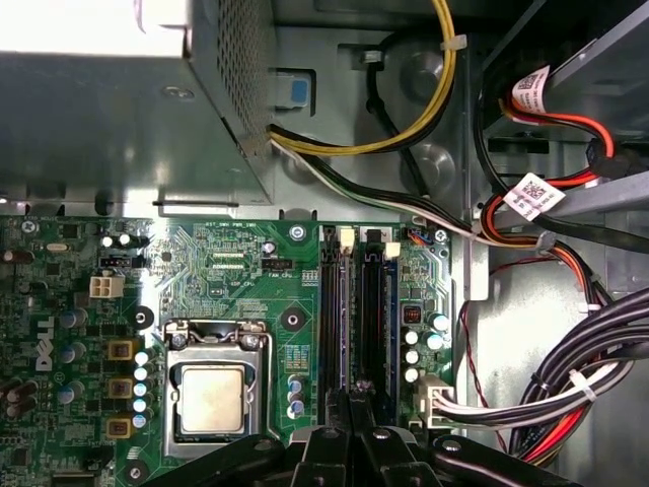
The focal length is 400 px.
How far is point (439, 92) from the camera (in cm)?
15.3
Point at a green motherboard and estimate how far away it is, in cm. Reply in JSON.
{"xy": [127, 314], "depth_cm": 19.9}
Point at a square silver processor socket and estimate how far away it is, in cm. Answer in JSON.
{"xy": [213, 390], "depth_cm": 19.3}
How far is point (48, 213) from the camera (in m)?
0.204
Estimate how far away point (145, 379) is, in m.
0.194
